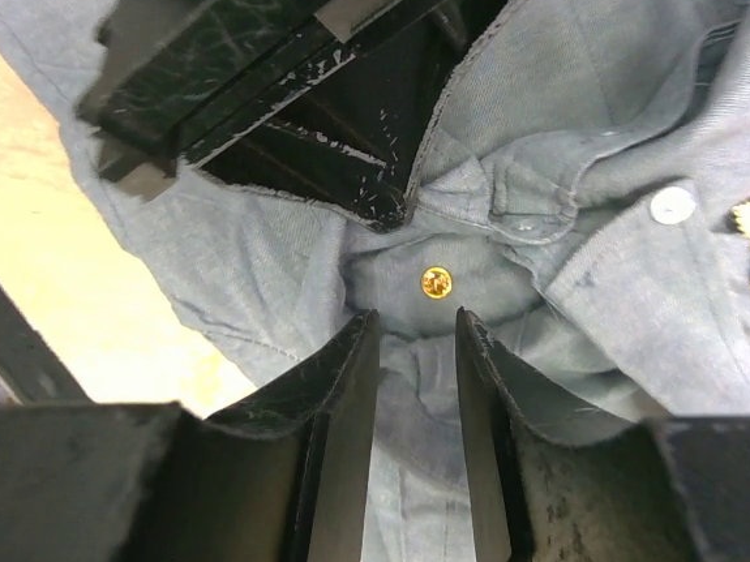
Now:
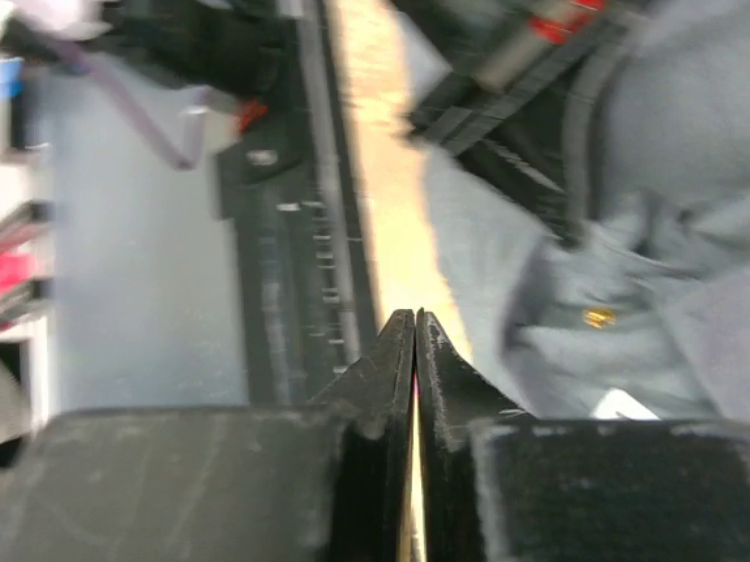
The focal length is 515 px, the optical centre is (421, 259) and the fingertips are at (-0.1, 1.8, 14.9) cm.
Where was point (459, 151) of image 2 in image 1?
[215, 153]
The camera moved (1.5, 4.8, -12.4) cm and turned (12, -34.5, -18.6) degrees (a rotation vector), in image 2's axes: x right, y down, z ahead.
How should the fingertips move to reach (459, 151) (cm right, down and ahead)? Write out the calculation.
In image 1: (215, 153)
Lens distortion: small
Without the rotation = (215, 153) rotated by (-12, 34.5, 18.6) degrees = (559, 259)
Disparity in y = 259 - 151 = 108 px
Pixels from centre = 259 - 259 = 0 px
Depth = (focal length · move down - pixels from centre · move ahead) / disparity = (515 · 4.8 - 0 · (-12.4)) / 108 = (2472 - 0) / 108 = 2472 / 108 = 22.9 cm
Right of the camera = (x - centre x) · depth / focal length = (459 - 421) · 22.9 / 515 = 1.7 cm
Down from the camera = (y - centre y) · depth / focal length = (151 - 259) · 22.9 / 515 = -4.8 cm
From the fingertips = (right, down, depth) - fingertips = (1.7, -4.8, 22.9) - (-0.1, 1.8, 14.9) = (1.8, -6.6, 8.0) cm
Would the fingertips close on that exact spot? no
